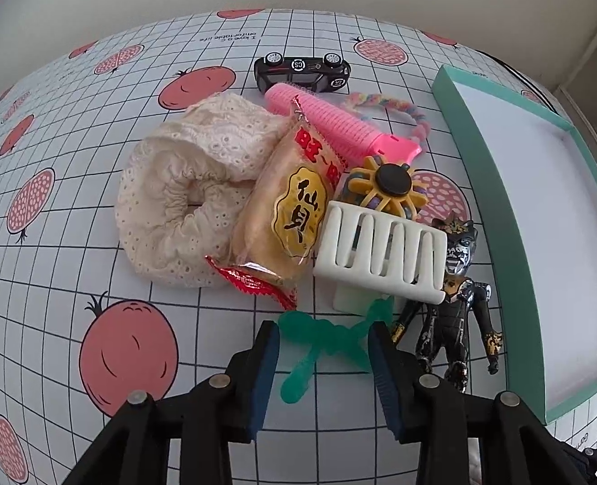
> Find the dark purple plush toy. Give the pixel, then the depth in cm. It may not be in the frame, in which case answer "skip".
skip
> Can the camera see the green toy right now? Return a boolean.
true
